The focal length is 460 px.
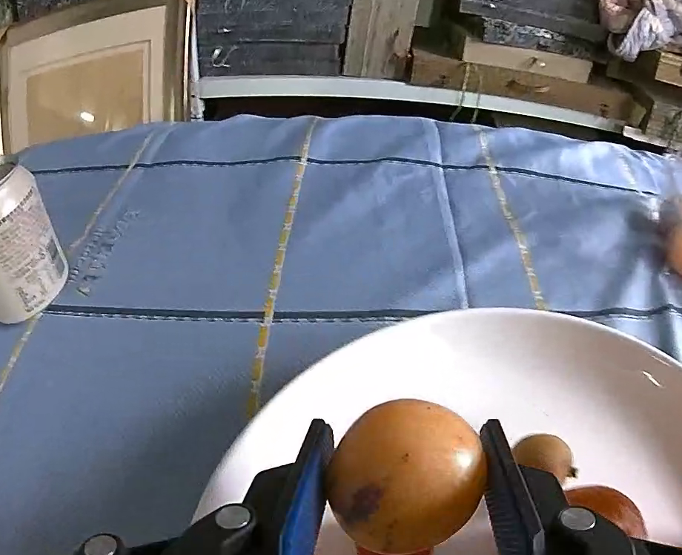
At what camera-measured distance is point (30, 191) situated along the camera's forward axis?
0.22 metres

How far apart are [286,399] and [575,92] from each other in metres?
1.23

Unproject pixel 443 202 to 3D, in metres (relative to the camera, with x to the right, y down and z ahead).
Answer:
(0.076, -0.057, 0.334)

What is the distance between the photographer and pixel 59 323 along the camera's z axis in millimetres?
244

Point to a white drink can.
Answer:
(9,245)

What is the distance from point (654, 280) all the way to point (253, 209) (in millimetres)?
298

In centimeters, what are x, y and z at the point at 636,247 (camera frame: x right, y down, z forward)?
(23.0, -2.8, 30.5)

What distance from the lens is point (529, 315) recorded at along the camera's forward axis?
20.1 cm

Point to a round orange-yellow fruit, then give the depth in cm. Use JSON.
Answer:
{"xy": [406, 475], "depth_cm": 9.3}

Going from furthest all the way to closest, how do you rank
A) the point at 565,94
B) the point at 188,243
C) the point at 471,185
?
1. the point at 565,94
2. the point at 471,185
3. the point at 188,243

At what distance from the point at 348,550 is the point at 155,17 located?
116.4 centimetres

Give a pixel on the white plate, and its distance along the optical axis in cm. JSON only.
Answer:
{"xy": [465, 346], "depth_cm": 19.7}

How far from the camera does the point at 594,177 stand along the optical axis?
37.6 cm

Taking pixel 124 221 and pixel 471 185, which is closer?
pixel 124 221

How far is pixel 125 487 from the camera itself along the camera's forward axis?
0.17 meters

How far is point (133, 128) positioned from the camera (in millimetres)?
433

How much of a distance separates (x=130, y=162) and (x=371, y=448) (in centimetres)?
37.5

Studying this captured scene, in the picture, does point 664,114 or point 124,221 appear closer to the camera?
point 124,221

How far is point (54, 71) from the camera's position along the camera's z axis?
0.96 meters

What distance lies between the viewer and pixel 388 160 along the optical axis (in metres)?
0.37
